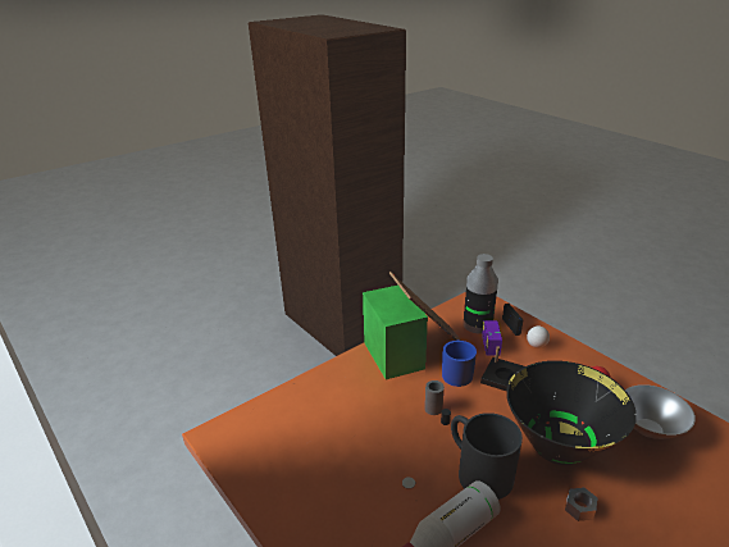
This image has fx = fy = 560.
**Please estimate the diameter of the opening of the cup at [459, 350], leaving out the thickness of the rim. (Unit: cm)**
5.1

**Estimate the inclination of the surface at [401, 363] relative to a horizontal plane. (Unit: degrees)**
90

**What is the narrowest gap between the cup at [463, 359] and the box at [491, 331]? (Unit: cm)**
5.6

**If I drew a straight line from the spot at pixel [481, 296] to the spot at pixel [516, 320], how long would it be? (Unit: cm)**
9.3

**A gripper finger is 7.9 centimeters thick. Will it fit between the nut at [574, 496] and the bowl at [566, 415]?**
No

